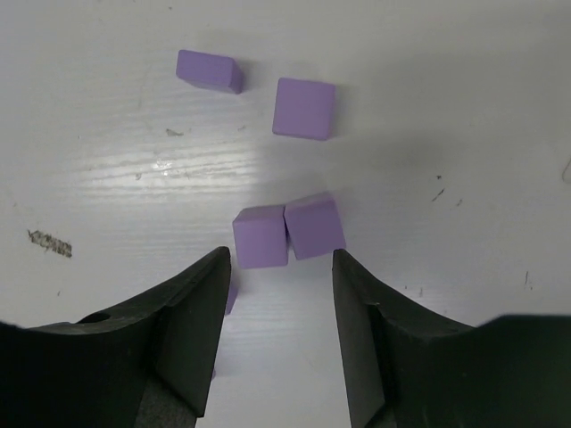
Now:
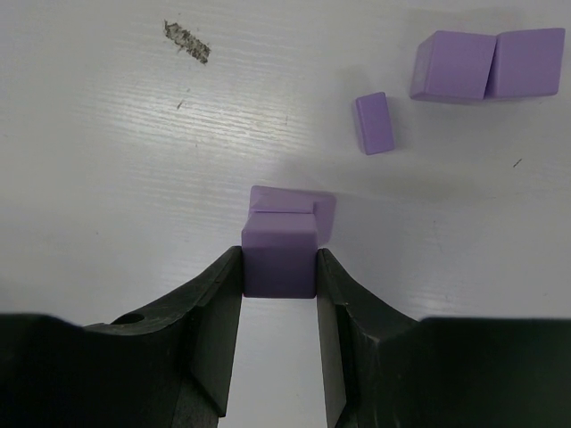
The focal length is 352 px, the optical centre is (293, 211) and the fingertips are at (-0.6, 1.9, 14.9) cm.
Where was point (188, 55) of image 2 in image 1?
[55, 253]
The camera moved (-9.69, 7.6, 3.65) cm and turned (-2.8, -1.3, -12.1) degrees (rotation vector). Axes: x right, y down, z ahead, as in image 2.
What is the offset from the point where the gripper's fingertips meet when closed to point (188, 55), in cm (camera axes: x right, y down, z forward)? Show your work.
Match in image 1: (55, 253)
Lens distortion: small
Without the rotation = (55, 253) rotated by (2.8, 1.3, 12.1) degrees = (65, 186)
Parallax in y = 186 − 55 = 131 px
Pixels from centre = 186 − 211 = -25 px
Depth = (focal length × move down − pixels from centre × move ahead) ÷ parallax = (352 × 7.6 − (-25) × 3.65) ÷ 131 = (2675.2 − (-91.25)) ÷ 131 = 2766.45 ÷ 131 = 21.1 cm
Right of the camera ≈ -6.4 cm
Down from the camera ≈ -9.5 cm
From the fingertips = (right, down, depth) − fingertips = (-6.4, -9.5, 21.1) − (-0.6, 1.9, 14.9) = (-5.8, -11.4, 6.2) cm
Between the fingers? no
